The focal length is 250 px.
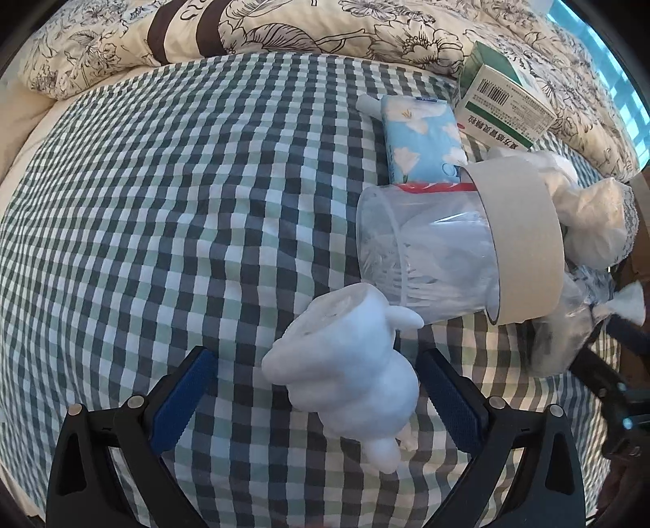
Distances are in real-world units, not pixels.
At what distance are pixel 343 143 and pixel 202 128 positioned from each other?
108mm

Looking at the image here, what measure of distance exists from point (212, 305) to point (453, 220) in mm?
109

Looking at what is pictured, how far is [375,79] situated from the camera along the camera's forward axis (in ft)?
0.584

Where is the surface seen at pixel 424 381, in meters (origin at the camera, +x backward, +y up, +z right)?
(-0.100, -0.047, 0.050)

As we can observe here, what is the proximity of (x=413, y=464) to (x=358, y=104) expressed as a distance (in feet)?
0.792

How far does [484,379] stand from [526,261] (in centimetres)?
7.6

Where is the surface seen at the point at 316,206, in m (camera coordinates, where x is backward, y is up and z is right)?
(-0.132, 0.039, 0.001)

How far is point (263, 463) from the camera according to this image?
0.301ft

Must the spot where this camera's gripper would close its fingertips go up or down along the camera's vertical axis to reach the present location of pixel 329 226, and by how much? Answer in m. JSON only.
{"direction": "up", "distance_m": 0.062}

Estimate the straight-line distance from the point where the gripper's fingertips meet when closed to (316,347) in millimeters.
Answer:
65

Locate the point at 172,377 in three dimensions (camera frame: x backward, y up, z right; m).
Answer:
(-0.077, -0.037, -0.053)

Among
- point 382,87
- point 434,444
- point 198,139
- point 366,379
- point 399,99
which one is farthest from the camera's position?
point 382,87

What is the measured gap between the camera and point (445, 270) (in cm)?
7.3

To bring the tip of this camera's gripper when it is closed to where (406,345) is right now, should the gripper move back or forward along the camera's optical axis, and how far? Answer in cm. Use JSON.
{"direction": "back", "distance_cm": 2.0}

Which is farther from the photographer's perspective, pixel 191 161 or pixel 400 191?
pixel 191 161

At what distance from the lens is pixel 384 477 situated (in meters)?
0.088

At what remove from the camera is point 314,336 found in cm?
6.9

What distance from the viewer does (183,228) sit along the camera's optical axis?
4.97 inches

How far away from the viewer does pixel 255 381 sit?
0.105 meters

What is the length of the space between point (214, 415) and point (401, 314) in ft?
0.308

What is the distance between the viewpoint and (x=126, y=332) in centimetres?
10.6

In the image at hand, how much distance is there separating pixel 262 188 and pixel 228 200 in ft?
0.068

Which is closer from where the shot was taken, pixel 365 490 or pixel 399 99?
pixel 365 490

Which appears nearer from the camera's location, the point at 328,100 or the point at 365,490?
the point at 365,490

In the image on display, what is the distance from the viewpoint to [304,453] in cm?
9.6

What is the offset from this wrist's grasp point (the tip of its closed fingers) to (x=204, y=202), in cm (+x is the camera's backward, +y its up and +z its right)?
(-0.1, 8.0, -6.4)

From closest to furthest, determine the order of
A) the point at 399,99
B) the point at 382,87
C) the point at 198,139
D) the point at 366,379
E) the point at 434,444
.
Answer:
the point at 366,379
the point at 434,444
the point at 399,99
the point at 198,139
the point at 382,87
